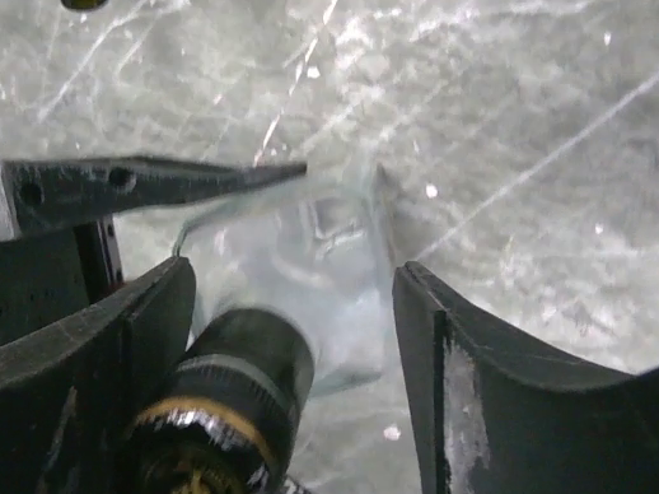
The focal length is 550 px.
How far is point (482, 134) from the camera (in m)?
0.336
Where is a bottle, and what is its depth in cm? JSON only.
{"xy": [205, 451], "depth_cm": 9.6}
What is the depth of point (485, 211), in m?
0.336
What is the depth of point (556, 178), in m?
0.322
